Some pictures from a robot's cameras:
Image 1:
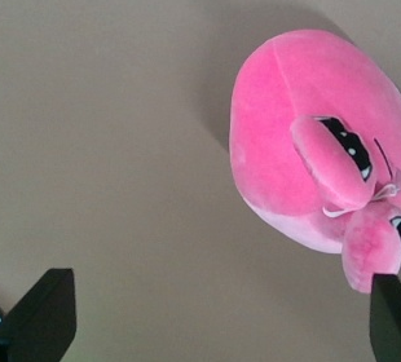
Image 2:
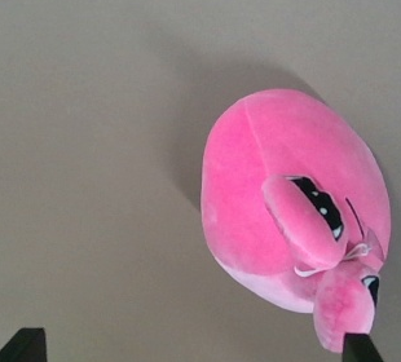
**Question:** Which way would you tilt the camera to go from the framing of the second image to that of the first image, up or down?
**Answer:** down

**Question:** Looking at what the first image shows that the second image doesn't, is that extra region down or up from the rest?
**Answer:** down

